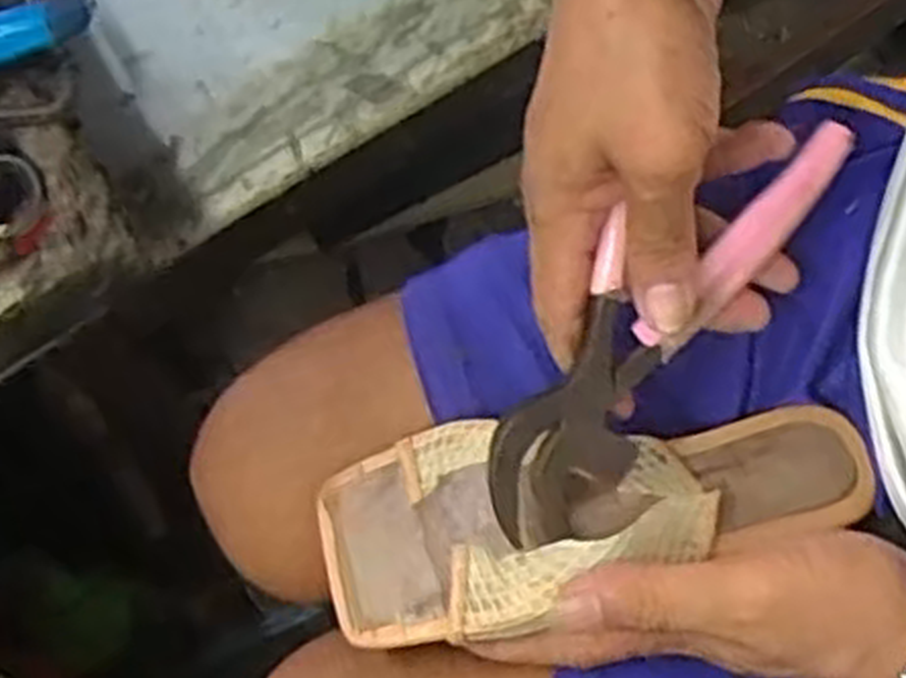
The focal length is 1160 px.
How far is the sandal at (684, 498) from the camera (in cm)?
44.4
